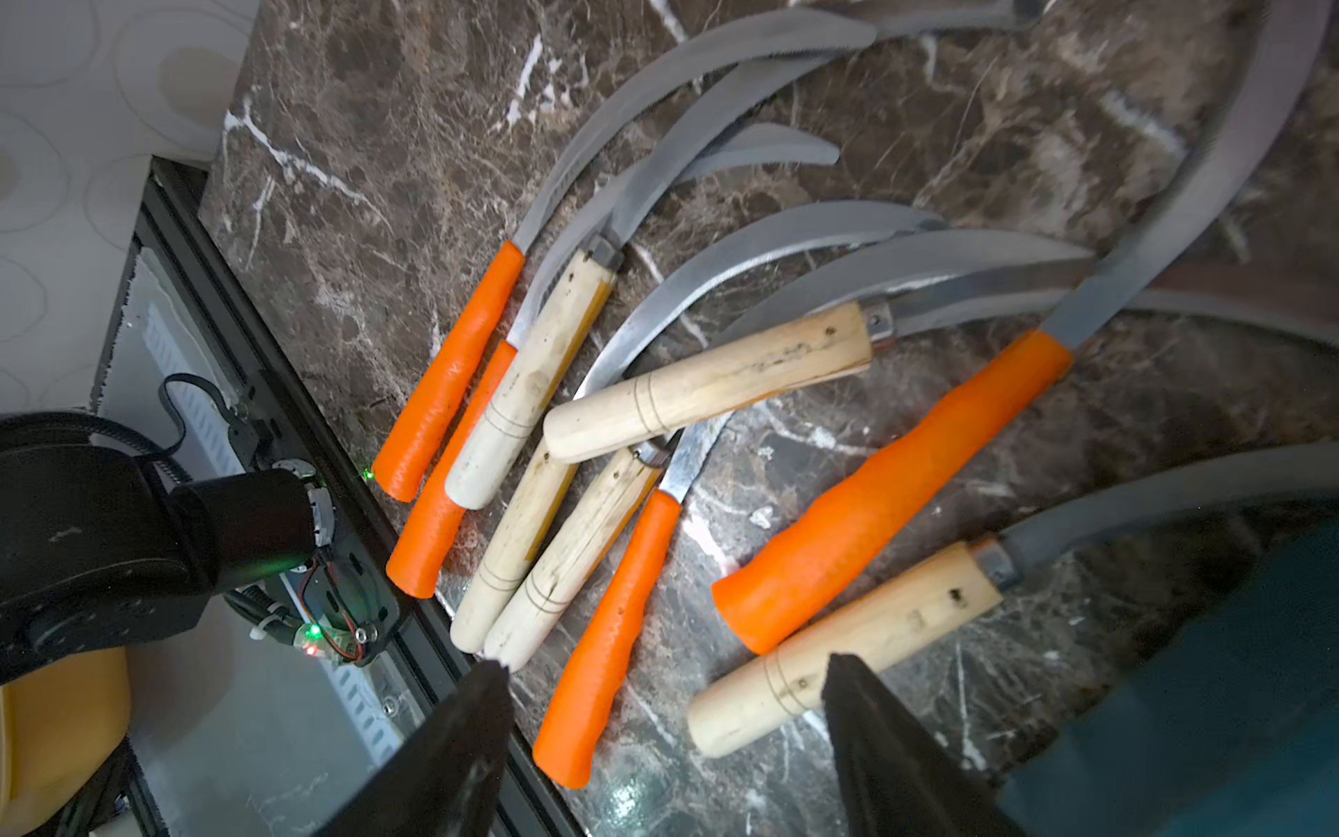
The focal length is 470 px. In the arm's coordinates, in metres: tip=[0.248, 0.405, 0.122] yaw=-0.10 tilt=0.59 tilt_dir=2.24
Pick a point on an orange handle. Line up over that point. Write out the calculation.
Orange handle: pixel (811, 562)
Spot straight below the gripper: (776, 545)
Error right in the image: about 0.013 m
Error up in the image: about -0.004 m
Image right, in the arm's axes = (cos(yaw), sin(yaw)) = (cos(-0.10), sin(-0.10)) = (0.995, -0.100)
Image up, in the arm's axes = (-sin(yaw), cos(yaw)) = (0.100, 0.995)
Move = error right * image right + error up * image up = 0.013 * (0.995, -0.100) + (-0.004) * (0.100, 0.995) = (0.013, -0.005) m
Goal = tip + move = (0.248, 0.405) + (0.013, -0.005) = (0.261, 0.400) m
Length of the move = sqrt(0.013^2 + (-0.005)^2) = 0.014 m
Lined up already (within 0.02 m)? 0.014 < 0.02, so yes
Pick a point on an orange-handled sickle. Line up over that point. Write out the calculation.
Orange-handled sickle: pixel (402, 463)
Spot straight below the gripper: (776, 545)
Error right in the image: about -0.201 m
Error up in the image: about 0.017 m
Image right, in the arm's axes = (cos(yaw), sin(yaw)) = (cos(-0.10), sin(-0.10)) = (0.995, -0.100)
Image up, in the arm's axes = (-sin(yaw), cos(yaw)) = (0.100, 0.995)
Move = error right * image right + error up * image up = -0.201 * (0.995, -0.100) + 0.017 * (0.100, 0.995) = (-0.198, 0.037) m
Goal = tip + move = (0.248, 0.405) + (-0.198, 0.037) = (0.050, 0.442) m
Length of the move = sqrt((-0.198)^2 + 0.037^2) = 0.201 m
Lined up already (within 0.02 m)? 0.201 >= 0.02, so no
